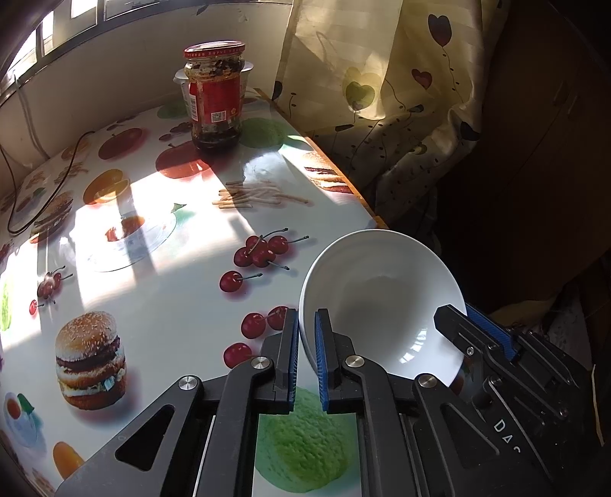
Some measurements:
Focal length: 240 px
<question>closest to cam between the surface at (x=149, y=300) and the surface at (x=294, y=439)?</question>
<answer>Between the surface at (x=149, y=300) and the surface at (x=294, y=439), the one closer to the camera is the surface at (x=294, y=439).</answer>
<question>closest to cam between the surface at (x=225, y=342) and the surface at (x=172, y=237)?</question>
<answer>Between the surface at (x=225, y=342) and the surface at (x=172, y=237), the one closer to the camera is the surface at (x=225, y=342).</answer>
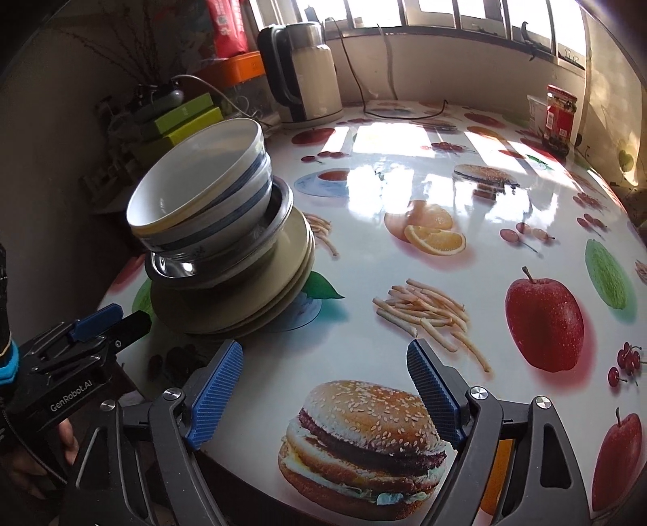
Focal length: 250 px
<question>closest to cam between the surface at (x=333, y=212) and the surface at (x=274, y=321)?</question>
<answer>Between the surface at (x=333, y=212) and the surface at (x=274, y=321), the one closer to the camera is the surface at (x=274, y=321).</answer>
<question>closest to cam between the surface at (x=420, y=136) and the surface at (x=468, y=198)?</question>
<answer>Between the surface at (x=420, y=136) and the surface at (x=468, y=198), the one closer to the camera is the surface at (x=468, y=198).</answer>
